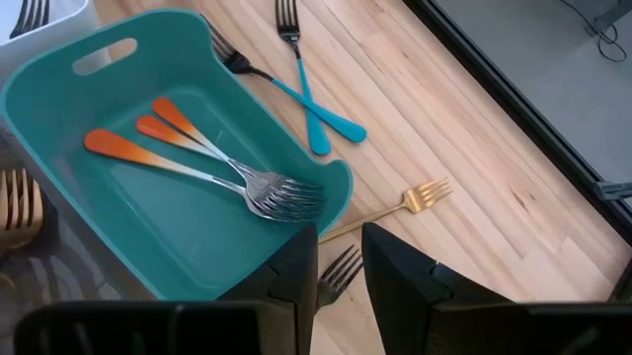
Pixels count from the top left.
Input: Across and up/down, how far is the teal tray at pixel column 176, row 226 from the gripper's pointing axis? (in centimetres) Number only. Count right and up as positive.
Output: [-12.2, -7.0]
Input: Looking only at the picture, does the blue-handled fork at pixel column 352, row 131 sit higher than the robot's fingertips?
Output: yes
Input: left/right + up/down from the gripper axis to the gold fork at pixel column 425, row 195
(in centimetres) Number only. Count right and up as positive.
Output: [10.3, -7.5]
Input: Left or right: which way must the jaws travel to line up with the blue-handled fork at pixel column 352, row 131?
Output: right
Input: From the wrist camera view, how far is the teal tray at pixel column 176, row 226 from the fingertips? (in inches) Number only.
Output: 7.6
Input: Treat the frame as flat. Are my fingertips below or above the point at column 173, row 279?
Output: above
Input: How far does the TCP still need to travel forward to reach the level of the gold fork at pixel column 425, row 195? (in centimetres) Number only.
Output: 20.5
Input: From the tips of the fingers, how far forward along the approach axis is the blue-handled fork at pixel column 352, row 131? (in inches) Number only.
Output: 9.1
